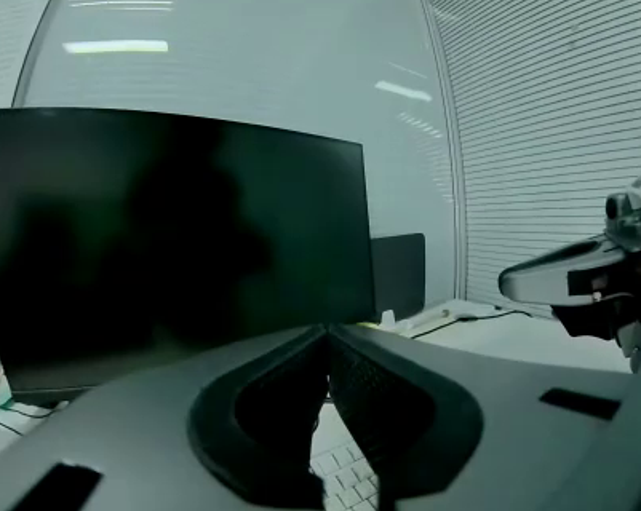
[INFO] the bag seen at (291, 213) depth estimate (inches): Bag not found
[INFO] monitor position in the image: (179, 240)
